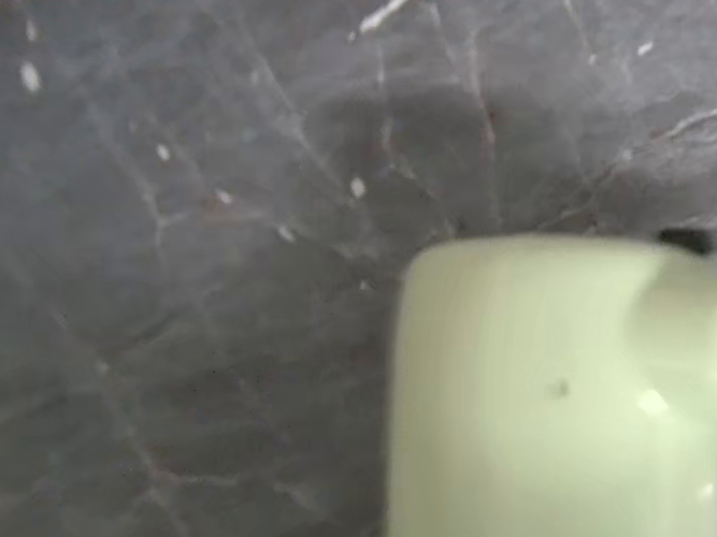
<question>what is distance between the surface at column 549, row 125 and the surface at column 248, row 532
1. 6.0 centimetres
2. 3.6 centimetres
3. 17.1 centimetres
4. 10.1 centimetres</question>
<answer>1</answer>
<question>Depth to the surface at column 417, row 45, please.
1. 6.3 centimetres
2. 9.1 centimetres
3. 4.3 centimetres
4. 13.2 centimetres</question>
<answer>2</answer>
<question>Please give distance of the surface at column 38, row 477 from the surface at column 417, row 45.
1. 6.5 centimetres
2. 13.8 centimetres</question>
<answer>1</answer>
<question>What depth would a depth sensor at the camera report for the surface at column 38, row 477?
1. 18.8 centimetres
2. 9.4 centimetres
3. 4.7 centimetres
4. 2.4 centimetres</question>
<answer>2</answer>
